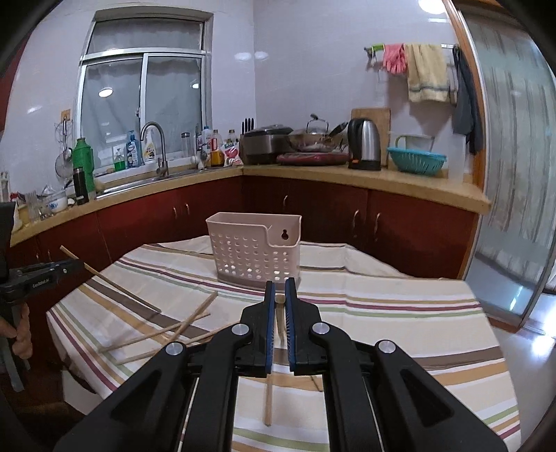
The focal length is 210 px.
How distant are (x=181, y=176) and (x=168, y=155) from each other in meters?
0.679

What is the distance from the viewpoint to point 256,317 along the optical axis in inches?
3.28

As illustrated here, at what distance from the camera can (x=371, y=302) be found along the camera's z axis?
376 mm

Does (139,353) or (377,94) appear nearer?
(139,353)

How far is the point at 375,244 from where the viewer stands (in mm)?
707

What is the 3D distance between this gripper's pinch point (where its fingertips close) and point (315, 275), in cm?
36.0

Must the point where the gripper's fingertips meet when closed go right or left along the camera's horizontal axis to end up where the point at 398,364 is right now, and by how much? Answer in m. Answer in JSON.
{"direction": "right", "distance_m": 0.036}

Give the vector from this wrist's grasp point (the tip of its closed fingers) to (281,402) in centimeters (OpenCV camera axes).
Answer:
(0.2, 17.7, 8.0)

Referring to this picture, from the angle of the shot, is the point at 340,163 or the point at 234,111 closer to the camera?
the point at 340,163

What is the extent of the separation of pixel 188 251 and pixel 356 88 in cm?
130.1

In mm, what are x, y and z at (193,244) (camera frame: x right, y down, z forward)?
(-297, 36, 703)

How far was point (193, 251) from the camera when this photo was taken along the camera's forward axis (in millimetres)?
650

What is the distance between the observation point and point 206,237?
2.474ft

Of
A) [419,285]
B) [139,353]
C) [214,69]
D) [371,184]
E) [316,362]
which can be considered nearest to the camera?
[316,362]

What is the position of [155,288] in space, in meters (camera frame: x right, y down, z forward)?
(-0.296, 0.130, 0.442)

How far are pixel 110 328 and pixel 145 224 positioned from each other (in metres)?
0.641

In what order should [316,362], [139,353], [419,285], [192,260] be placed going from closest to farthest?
[316,362] → [139,353] → [419,285] → [192,260]

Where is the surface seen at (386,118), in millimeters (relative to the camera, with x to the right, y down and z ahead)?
(608, -653, 961)

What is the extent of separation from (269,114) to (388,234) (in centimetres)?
149.3

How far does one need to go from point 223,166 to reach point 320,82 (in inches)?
35.92

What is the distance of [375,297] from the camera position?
0.388 meters

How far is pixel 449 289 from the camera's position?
1.199 ft

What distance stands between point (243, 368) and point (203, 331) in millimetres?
319

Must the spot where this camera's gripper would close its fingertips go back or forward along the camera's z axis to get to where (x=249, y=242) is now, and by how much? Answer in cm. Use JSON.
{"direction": "forward", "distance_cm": 27.0}

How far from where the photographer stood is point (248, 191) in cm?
116.3

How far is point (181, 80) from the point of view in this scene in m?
1.341
